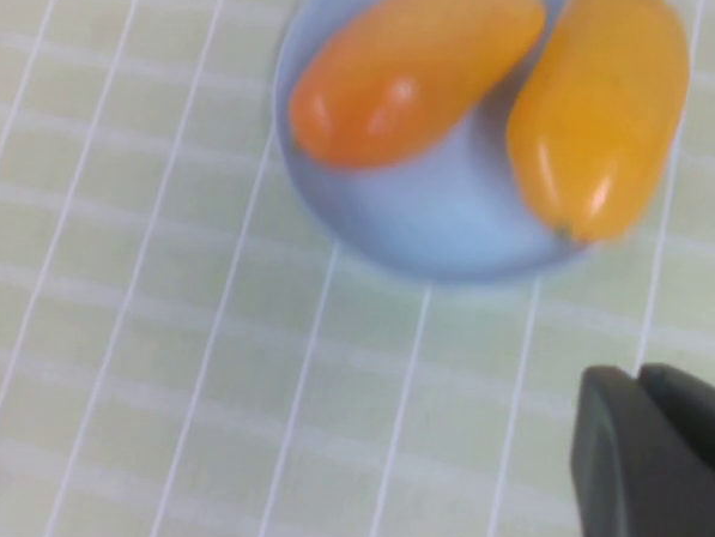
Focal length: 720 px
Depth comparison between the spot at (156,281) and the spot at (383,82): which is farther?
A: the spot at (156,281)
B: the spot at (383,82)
A
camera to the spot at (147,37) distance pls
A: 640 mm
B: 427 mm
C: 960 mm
B
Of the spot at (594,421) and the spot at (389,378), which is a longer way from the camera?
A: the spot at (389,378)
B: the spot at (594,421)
A
